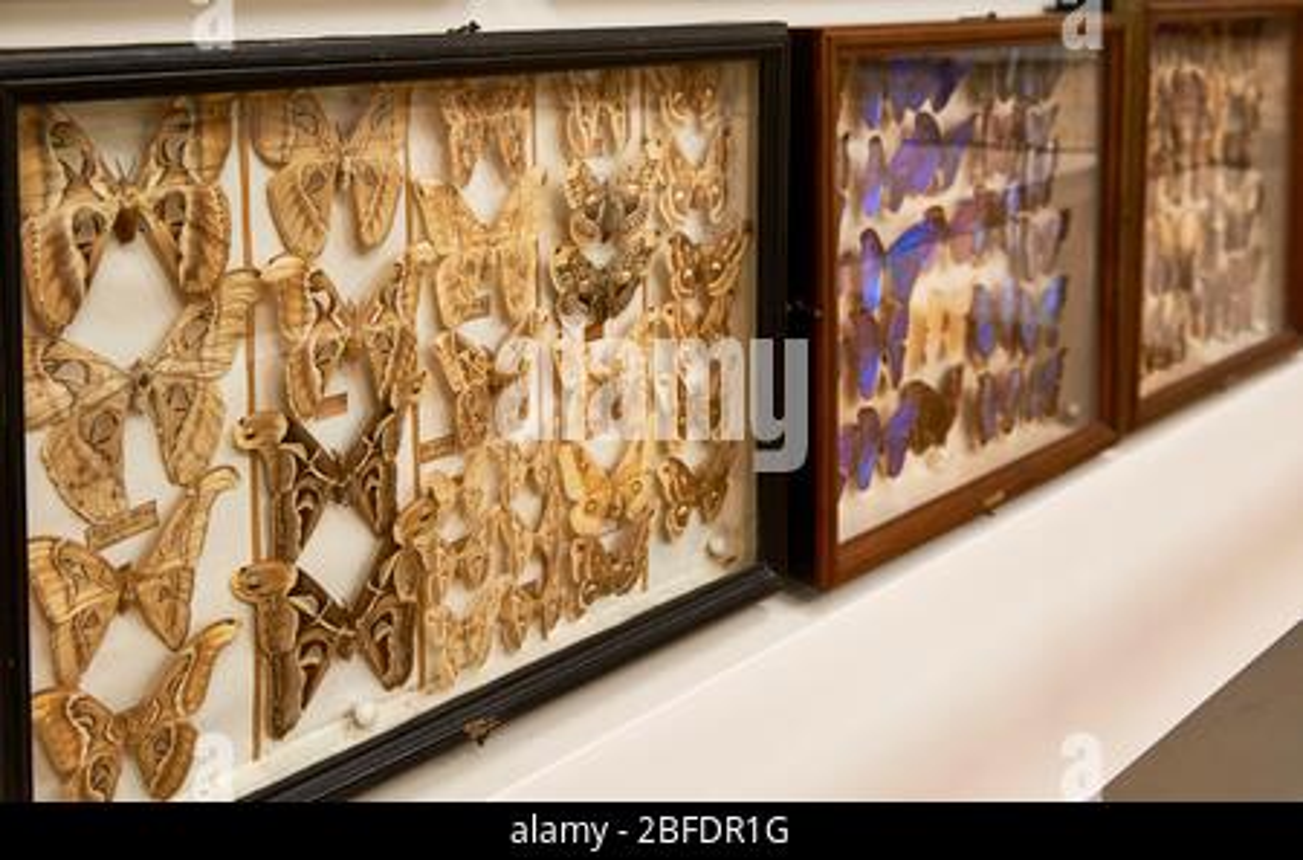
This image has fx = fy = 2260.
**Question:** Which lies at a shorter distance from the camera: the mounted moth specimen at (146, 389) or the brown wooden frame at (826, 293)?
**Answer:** The mounted moth specimen

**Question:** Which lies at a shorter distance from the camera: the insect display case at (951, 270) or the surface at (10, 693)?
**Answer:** The surface at (10, 693)

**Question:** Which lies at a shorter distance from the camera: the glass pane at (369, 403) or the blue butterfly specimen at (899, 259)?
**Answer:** The glass pane

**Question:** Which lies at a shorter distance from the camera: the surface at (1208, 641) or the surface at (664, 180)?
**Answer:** The surface at (664, 180)

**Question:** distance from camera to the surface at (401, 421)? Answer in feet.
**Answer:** 4.8 feet

